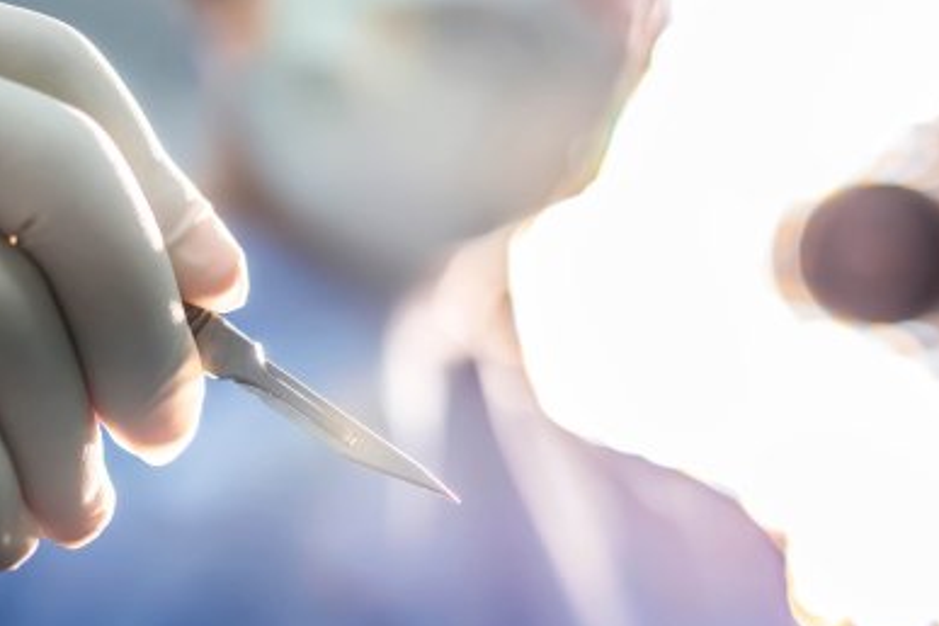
(1) I'm trying to tell which is farther from the camera, point (117, 236) or point (896, 447). Answer in a sentence.
Solution: In terms of distance to the camera, between point (117, 236) and point (896, 447) the larger belongs to point (896, 447).
(2) How distant is the surgical face mask at (413, 76) from point (896, 447) (inches)? Answer in a sentence.
Solution: The vector from point (896, 447) to the surgical face mask at (413, 76) has a length of 10.7 in.
(3) Is distance camera to the surgical face mask at (413, 76) smaller than 30 in? Reply YES or NO.
Solution: NO
(4) I want to know how far point (668, 255) is from the camera. In inches, please. Answer in a sentence.
Solution: The distance between the lens and point (668, 255) is 45.2 in.
